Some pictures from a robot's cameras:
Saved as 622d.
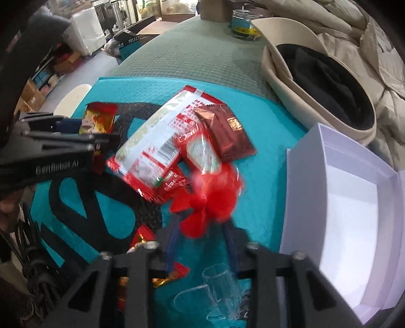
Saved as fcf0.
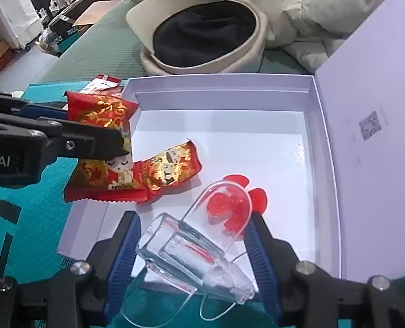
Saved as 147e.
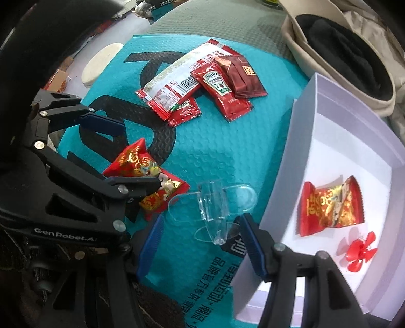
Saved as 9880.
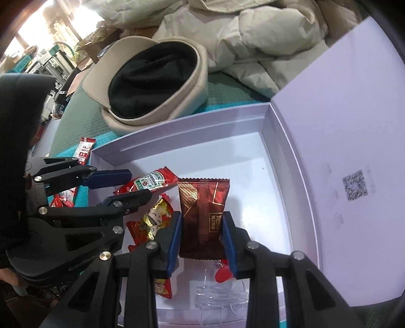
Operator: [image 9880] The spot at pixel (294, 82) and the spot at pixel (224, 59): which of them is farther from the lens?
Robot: The spot at pixel (224, 59).
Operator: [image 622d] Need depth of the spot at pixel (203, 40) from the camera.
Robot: 25 cm.
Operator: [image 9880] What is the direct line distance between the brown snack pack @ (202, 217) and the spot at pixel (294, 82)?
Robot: 15 cm.
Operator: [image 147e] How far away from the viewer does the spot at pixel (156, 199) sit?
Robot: 15 cm.
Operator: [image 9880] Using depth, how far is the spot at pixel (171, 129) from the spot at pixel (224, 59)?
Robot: 14 cm.
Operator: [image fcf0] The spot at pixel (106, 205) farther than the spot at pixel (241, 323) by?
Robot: 9 cm.
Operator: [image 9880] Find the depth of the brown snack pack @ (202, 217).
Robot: 11 cm.
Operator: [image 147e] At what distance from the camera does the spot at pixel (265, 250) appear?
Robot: 7 cm.
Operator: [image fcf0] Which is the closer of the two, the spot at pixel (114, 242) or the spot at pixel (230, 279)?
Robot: The spot at pixel (114, 242).
